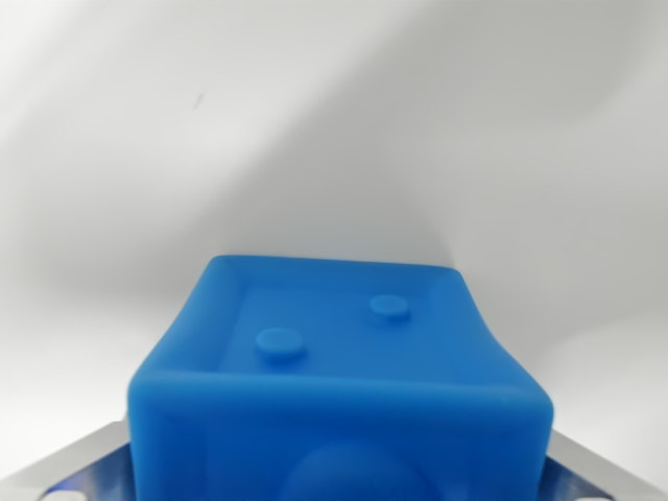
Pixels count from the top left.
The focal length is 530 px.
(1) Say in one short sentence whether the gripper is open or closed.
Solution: I can't tell for sure, because the blue object hides most of the gripper.
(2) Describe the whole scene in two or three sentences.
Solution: A blue, box-shaped object with softly rounded edges fills the lower middle of the view, with two small round bumps on the face nearest the top. Parts of the gripper show at the bottom corners on either side of it. Behind it is a plain, pale surface with soft grey shadows.
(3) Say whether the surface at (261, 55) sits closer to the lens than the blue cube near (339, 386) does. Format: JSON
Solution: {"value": false}
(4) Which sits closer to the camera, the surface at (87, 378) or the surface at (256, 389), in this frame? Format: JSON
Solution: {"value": "surface at (256, 389)"}
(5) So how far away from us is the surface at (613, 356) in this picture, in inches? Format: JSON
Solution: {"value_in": 4.7}
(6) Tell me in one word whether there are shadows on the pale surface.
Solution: Yes
